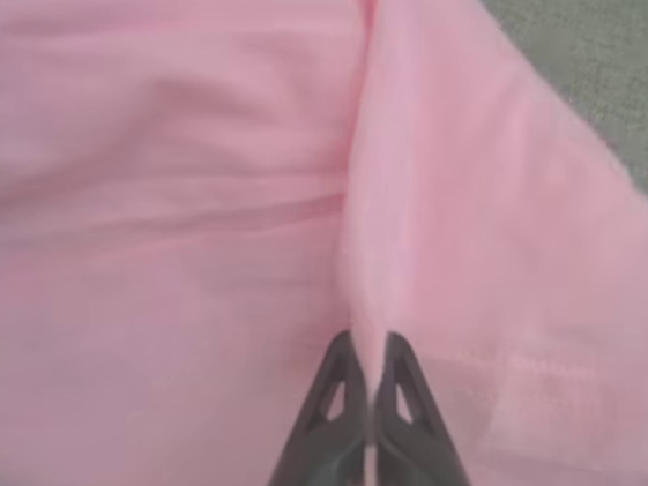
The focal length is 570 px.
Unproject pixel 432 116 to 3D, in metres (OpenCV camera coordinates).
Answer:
(0.028, -0.032, 0.145)

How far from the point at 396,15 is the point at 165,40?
0.194 feet

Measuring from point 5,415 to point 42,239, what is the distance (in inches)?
1.68

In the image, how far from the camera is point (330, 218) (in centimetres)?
14.3

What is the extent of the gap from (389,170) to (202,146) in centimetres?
4.7

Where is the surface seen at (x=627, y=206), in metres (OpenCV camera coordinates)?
(0.075, -0.009, 0.139)

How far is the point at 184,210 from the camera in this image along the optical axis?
145 mm

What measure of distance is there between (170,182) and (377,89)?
2.22 inches

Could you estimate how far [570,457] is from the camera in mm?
122

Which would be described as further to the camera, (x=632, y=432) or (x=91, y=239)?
(x=91, y=239)

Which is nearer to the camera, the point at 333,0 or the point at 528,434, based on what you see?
the point at 528,434

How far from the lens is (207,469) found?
0.126 meters

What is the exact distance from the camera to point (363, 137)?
0.140 m

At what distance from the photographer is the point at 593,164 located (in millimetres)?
141

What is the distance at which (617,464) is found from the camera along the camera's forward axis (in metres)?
0.121

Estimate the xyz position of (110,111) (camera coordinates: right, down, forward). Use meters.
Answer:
(-0.051, -0.031, 0.143)

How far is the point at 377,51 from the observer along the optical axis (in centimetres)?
14.8

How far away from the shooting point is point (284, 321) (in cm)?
13.5

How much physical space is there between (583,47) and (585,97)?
0.017 m

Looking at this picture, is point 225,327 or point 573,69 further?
point 573,69

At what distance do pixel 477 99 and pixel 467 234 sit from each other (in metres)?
0.036
